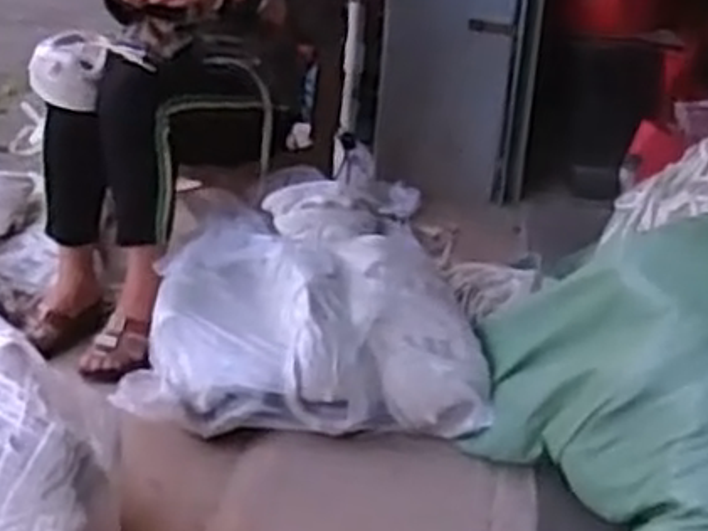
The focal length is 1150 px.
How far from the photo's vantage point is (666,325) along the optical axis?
1.372m

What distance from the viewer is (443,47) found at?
2.662 m

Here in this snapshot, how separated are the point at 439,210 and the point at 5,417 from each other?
1600 millimetres

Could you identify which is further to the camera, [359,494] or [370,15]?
[370,15]

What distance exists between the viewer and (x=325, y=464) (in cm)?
167.8

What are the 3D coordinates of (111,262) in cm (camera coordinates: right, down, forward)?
(-46.4, -0.5, 222.1)

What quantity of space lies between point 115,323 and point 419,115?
102.2cm

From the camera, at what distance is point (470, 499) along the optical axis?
5.314 feet

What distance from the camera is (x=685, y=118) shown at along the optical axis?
2634 mm

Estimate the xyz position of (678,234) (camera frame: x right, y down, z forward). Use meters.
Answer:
(0.395, -0.038, 1.377)

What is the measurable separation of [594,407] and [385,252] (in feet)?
1.572

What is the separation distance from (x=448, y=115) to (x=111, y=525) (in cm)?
160.0

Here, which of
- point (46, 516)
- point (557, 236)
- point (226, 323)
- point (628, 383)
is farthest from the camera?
point (557, 236)

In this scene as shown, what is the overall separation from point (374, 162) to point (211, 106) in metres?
0.868

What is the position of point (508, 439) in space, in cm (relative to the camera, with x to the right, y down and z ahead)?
(22.0, 24.7, 161.9)

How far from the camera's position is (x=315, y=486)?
1.608 metres

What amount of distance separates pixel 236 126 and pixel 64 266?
0.395m

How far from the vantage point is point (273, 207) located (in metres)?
1.950

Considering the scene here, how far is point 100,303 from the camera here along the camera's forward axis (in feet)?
7.138

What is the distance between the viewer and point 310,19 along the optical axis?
2203mm

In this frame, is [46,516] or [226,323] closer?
[46,516]

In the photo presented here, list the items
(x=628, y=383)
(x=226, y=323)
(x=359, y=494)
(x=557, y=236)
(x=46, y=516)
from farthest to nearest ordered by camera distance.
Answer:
(x=557, y=236)
(x=226, y=323)
(x=359, y=494)
(x=628, y=383)
(x=46, y=516)

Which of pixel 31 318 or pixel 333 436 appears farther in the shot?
pixel 31 318
